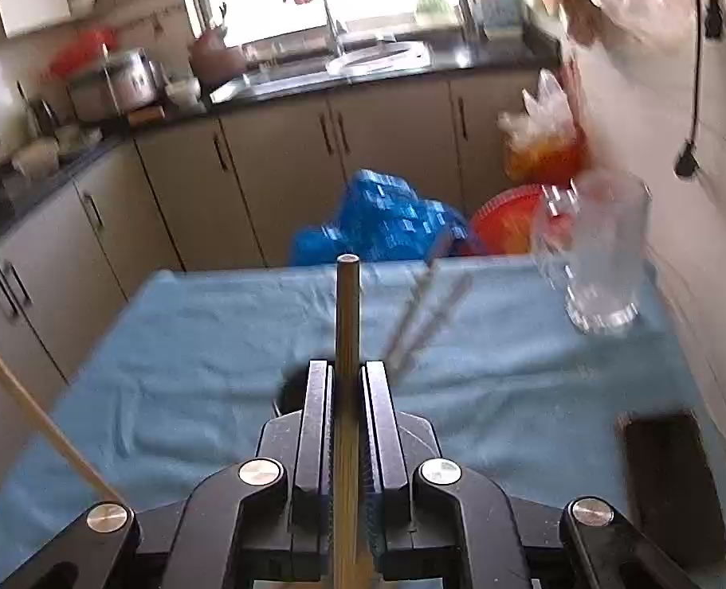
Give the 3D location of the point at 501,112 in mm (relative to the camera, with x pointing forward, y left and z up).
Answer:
(1333, -416, 529)

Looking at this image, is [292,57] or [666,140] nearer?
[666,140]

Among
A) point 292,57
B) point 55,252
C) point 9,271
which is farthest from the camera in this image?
point 292,57

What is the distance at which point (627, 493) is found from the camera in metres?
0.330

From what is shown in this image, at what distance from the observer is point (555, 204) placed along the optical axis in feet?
1.527

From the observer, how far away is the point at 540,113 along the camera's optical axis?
109.2 centimetres

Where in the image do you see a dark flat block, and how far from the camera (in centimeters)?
[674, 485], 31.3 centimeters

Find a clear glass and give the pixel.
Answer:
(605, 247)

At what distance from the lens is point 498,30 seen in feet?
5.055

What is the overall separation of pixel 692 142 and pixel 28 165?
67.63 inches

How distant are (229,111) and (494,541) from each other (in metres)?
1.565

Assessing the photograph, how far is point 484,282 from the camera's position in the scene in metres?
0.588

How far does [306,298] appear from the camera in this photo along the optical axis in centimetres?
61.9

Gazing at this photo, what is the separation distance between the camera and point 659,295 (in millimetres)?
501

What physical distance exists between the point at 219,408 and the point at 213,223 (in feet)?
4.373

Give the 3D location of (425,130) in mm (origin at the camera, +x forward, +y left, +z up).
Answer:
(1403, -190, 488)

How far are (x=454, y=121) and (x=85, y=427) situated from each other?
1260 mm

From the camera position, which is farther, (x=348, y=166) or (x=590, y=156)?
(x=348, y=166)

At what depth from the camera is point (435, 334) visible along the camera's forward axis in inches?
20.82
